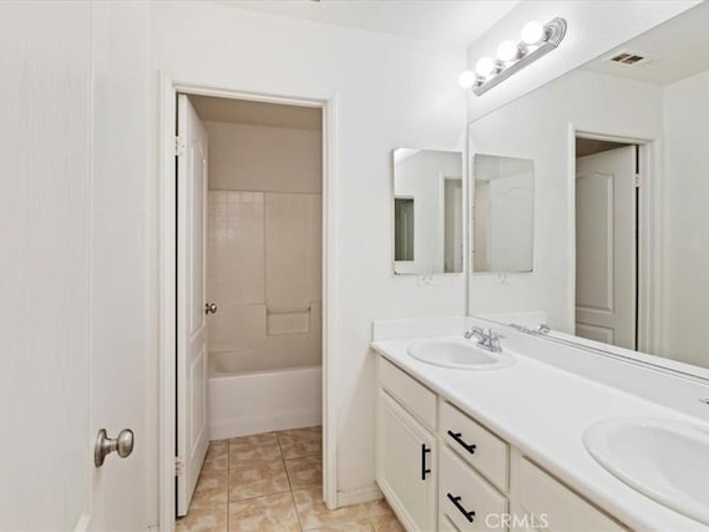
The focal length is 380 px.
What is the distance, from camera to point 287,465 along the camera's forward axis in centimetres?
231

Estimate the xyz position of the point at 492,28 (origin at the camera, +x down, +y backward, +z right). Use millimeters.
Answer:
(-1215, -1948, 706)

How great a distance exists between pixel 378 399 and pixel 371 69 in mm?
1705

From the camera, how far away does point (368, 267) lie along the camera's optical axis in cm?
198

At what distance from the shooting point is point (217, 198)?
10.7ft

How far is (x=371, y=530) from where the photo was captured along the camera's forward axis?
5.87 feet

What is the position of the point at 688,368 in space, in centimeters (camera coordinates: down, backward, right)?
(31, -116, 101)

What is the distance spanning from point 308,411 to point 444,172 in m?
1.95

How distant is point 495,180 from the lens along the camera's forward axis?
6.63 feet

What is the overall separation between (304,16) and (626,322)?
191 centimetres

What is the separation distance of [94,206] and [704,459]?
1.47m

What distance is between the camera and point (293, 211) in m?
3.49

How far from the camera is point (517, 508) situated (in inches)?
39.8

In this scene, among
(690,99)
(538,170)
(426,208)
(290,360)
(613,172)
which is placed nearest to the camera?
(690,99)

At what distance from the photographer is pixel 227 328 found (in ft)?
10.9

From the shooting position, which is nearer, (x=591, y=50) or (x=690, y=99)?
(x=690, y=99)

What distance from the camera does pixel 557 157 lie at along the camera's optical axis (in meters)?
1.63

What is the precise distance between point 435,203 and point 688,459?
4.80ft

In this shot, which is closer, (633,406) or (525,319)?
(633,406)

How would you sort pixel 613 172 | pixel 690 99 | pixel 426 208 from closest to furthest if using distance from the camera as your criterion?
1. pixel 690 99
2. pixel 613 172
3. pixel 426 208

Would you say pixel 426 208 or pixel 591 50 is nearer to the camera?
pixel 591 50

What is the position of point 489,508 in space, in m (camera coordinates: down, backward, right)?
(0.71, -1.12, 0.39)

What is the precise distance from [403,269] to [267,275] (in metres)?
1.74
